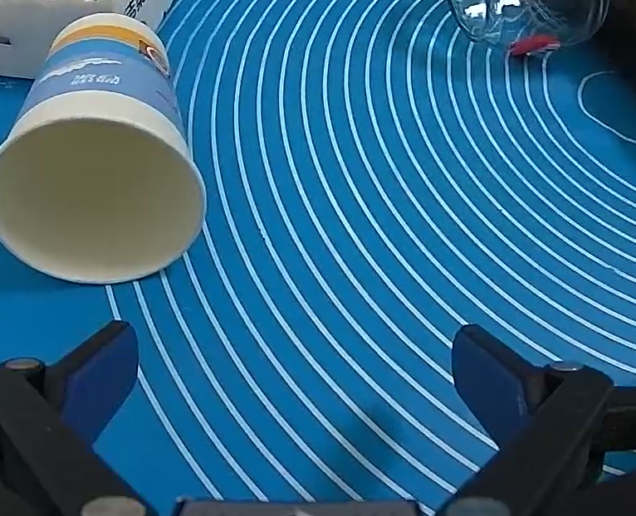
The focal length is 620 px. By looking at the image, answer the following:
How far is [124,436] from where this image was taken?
0.574 feet

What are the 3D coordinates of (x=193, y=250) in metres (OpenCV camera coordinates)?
(-0.044, -0.002, 0.215)

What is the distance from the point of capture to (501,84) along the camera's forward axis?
0.906 feet

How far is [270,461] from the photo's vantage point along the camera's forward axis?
6.86 inches

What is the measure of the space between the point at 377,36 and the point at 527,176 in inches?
4.23

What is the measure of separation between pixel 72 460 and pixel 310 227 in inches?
6.24

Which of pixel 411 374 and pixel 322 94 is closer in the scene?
pixel 411 374

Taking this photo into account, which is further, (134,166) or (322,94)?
(322,94)

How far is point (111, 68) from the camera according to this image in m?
0.18

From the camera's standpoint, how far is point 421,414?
18.5 centimetres

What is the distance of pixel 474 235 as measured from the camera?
225 mm

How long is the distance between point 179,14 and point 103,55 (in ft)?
0.42

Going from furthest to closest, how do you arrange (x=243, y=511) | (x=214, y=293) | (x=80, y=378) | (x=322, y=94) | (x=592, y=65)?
(x=592, y=65) > (x=322, y=94) > (x=214, y=293) > (x=80, y=378) > (x=243, y=511)

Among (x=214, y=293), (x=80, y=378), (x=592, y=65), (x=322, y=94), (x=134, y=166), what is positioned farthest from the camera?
(x=592, y=65)

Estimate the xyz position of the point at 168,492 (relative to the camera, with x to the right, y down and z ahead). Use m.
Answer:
(-0.042, 0.068, 0.166)

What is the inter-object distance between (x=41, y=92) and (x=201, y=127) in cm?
8.7

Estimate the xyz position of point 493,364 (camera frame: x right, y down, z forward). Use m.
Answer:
(0.036, 0.022, 0.123)

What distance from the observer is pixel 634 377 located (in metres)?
0.19

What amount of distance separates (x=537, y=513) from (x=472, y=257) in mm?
159

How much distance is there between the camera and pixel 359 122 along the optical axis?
0.26 meters

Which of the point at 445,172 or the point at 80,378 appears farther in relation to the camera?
the point at 445,172

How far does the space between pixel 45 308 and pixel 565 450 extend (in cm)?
17.5

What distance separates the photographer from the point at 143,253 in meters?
0.20
